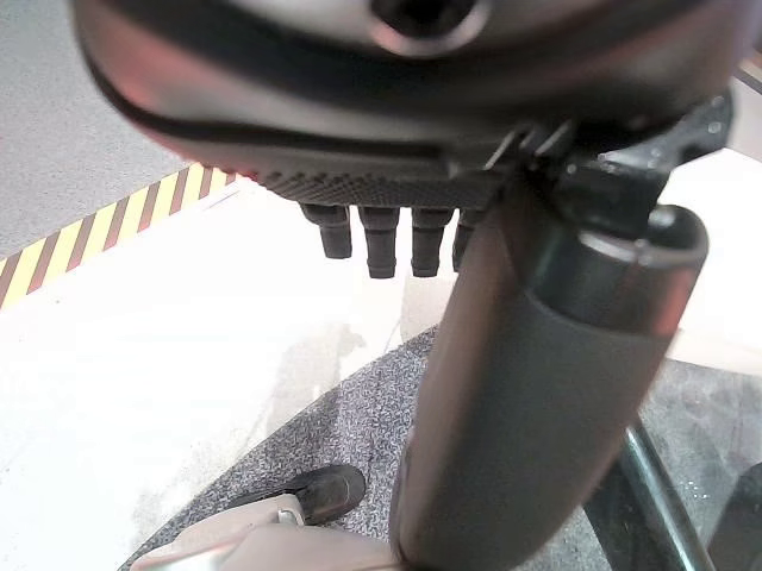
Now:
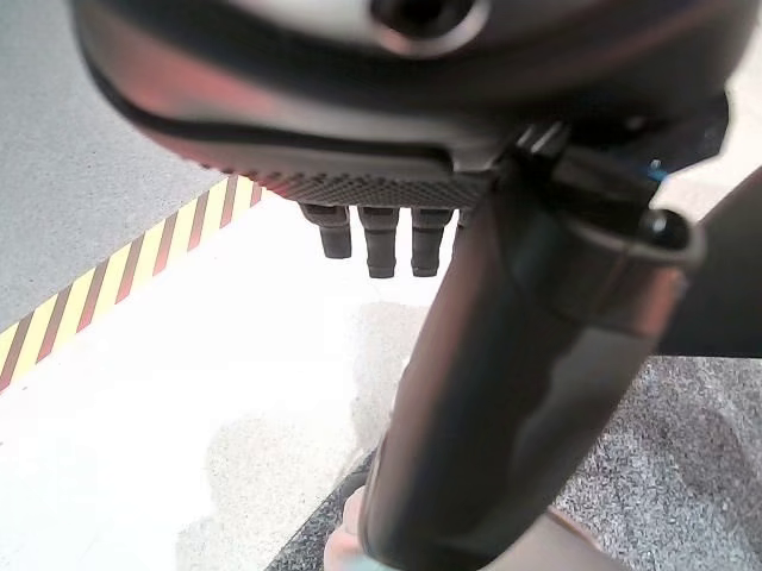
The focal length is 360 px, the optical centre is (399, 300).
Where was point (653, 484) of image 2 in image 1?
hidden
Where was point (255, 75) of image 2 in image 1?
on the gripper
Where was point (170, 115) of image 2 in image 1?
on the gripper
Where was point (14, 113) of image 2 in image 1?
out of view
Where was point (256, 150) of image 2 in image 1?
on the gripper
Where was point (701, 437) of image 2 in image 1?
hidden
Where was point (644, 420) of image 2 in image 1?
hidden
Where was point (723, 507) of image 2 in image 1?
hidden
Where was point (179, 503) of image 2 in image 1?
out of view
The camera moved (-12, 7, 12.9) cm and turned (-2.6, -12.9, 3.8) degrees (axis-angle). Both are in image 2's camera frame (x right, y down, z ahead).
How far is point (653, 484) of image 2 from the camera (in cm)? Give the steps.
In image 1: hidden, so can't triangulate
Depth by eye ≈ 45.1 cm
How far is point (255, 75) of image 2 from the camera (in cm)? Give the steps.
In image 1: it moves with the camera, so can't triangulate
Depth by eye ≈ 4.8 cm
